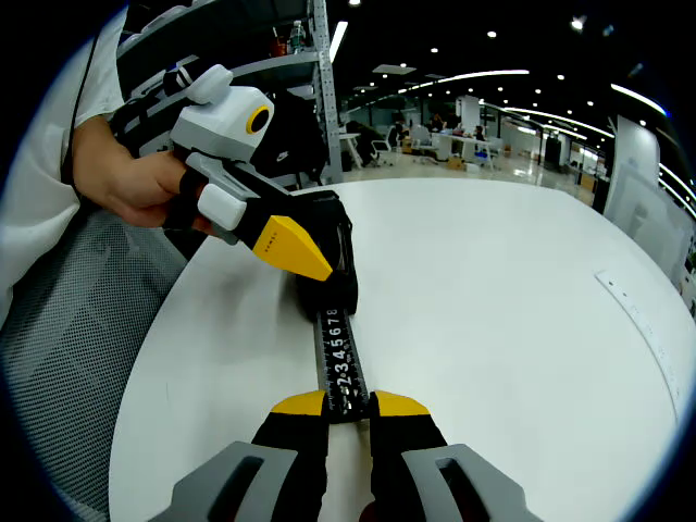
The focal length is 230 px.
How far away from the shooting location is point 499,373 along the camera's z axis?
0.422 ft

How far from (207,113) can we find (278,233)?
0.10 meters

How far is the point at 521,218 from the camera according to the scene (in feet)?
1.09

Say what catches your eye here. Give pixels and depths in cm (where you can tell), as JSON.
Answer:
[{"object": "tape measure", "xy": [342, 288], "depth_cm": 17.1}, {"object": "blade", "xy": [338, 359]}]

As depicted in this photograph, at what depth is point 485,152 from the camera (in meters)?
3.59

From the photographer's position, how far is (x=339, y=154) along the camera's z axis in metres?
0.88

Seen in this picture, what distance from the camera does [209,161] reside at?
12.6cm

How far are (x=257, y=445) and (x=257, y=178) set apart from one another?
0.638ft

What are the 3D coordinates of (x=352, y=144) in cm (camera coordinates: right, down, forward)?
(2.7, -228.9, 354.3)

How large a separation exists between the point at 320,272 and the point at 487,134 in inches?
227.90

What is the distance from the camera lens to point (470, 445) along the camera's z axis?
0.09 metres

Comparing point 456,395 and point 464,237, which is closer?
point 456,395

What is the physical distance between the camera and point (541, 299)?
17.7cm

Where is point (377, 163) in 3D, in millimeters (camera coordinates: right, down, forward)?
(495, -2088, 3918)

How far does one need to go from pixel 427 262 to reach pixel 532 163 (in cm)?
541.8

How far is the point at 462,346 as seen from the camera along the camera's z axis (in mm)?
152

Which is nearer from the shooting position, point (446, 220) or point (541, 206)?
point (446, 220)

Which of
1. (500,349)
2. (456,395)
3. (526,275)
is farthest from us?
(526,275)
